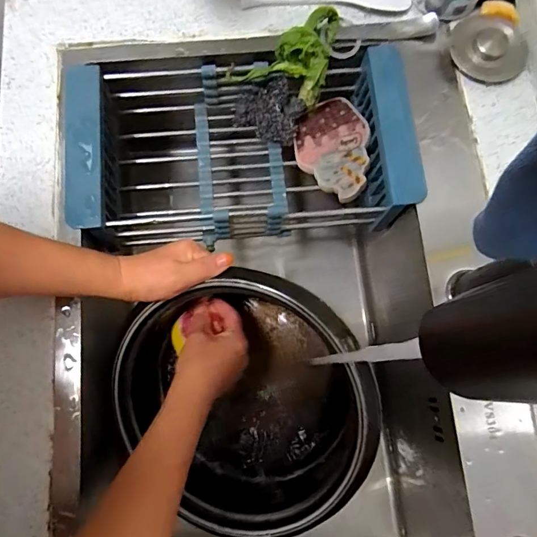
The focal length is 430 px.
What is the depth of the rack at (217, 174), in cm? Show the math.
Opposite edges: (62, 160), (415, 127)
Real span ≈ 43.2 cm
Span in the image = √((415 − 62)² + (160 − 127)²) = 355 px
Distance = focal length × real span / span in the image = 430 × 43.2 / 355 = 52.3 cm
